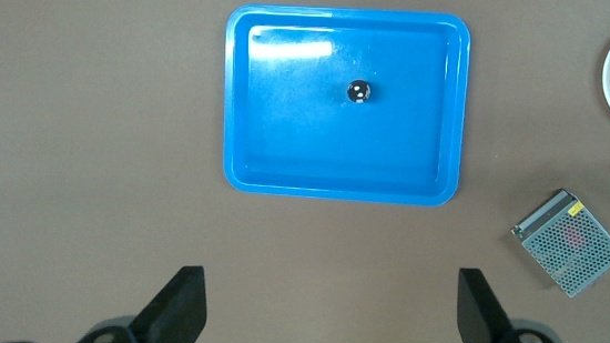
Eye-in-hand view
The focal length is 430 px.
**Question:** Is the width of the blue tray at (250,113) larger than 670 mm?
**Answer:** no

**Question:** left or right: which way does the capacitor go to reach the blue tray at (250,113)?
**Answer:** left

